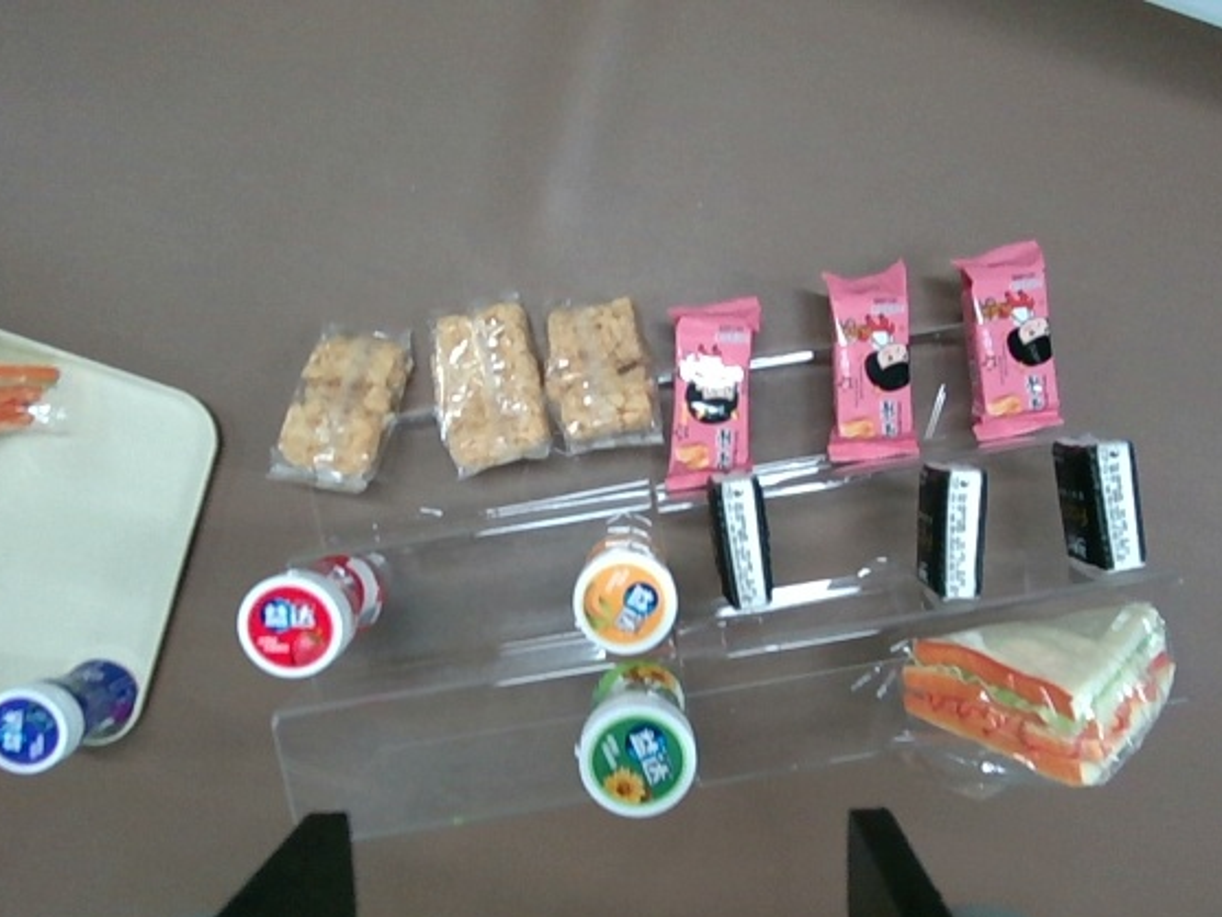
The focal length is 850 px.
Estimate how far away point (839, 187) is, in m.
0.592
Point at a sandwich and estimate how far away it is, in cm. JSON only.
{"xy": [1062, 692], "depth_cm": 37.4}
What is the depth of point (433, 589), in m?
0.614
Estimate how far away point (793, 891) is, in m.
0.648
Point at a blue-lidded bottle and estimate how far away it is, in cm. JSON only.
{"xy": [34, 725], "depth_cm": 53.1}
